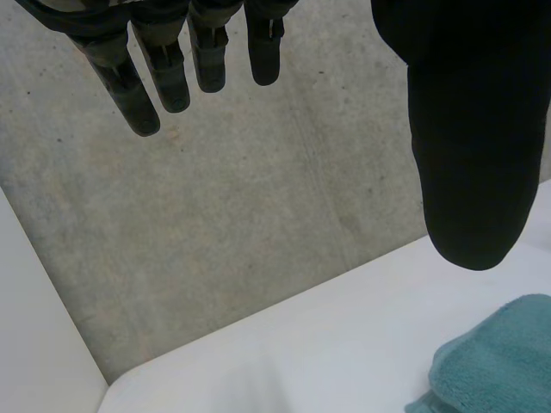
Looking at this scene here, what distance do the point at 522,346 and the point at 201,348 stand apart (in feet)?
1.748

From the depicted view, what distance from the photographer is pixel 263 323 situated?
2.220ft

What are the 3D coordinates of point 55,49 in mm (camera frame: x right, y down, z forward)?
(-394, -286, 597)

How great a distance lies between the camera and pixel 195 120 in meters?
0.659

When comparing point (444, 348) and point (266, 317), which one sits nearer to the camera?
point (444, 348)

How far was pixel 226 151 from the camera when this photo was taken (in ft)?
2.229

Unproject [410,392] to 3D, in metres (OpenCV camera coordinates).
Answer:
(0.158, 0.216, 0.395)

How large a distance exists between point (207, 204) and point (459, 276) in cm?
48.5

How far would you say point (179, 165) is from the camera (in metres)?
0.664

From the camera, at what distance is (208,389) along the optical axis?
1.756ft

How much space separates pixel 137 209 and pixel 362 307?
46.3 cm

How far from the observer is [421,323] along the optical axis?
50.2 cm

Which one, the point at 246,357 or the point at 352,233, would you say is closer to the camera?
the point at 246,357

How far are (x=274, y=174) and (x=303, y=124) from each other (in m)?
0.121

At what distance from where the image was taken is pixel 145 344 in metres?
0.698

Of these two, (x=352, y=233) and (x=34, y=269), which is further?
(x=352, y=233)

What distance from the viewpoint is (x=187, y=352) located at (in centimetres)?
67.8

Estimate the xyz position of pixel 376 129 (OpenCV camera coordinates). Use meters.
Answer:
(0.219, -0.175, 0.737)

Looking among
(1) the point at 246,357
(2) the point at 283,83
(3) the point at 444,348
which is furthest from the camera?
(2) the point at 283,83

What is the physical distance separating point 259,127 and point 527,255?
534mm

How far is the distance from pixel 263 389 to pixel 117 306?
1.187 ft

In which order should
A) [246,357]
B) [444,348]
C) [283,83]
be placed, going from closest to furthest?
[444,348]
[246,357]
[283,83]

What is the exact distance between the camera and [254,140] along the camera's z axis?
68.7 cm
